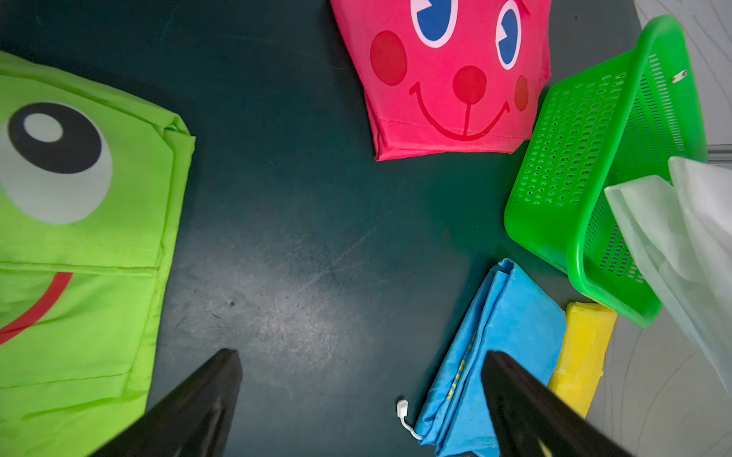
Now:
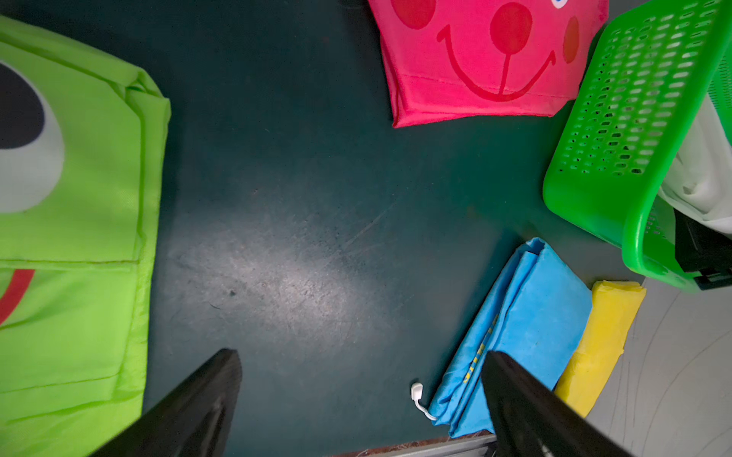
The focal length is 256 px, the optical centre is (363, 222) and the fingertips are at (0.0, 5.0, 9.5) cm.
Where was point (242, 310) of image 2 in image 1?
[240, 320]
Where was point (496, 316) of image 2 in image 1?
[474, 332]
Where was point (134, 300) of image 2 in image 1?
[150, 303]
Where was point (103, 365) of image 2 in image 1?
[117, 363]
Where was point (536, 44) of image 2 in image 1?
[492, 97]
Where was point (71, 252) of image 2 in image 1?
[105, 258]
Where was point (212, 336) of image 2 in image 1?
[211, 344]
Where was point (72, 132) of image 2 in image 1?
[119, 161]
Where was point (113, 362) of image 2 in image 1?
[126, 361]
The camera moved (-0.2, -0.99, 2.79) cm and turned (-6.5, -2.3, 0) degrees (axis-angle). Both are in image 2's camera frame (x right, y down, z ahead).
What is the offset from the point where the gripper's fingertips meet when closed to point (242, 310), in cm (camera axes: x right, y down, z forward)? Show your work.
Match in image 1: (240, 320)
Lens distortion: small, but non-square pixels can throw off triangulation
Depth ≈ 17.1 cm
Right of the camera ≈ -8.0 cm
Down from the camera ≈ 5.5 cm
Offset = (right, down, depth) − fingertips = (-8.0, 5.5, 17.1) − (0.0, 5.0, 9.5) = (-8.0, 0.5, 7.6) cm
If I closed now, would that point be between the fingertips? no
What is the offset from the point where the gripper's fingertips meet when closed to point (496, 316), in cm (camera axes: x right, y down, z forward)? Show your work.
Match in image 1: (474, 332)
Lens distortion: small, but non-square pixels can throw off triangulation
Depth ≈ 28.9 cm
Right of the camera ≈ 15.0 cm
Down from the camera ≈ 9.9 cm
Offset = (right, down, depth) − fingertips = (15.0, 9.9, 28.9) − (0.0, 5.0, 9.5) = (15.0, 4.9, 19.4) cm
If I closed now, would that point be between the fingertips? no
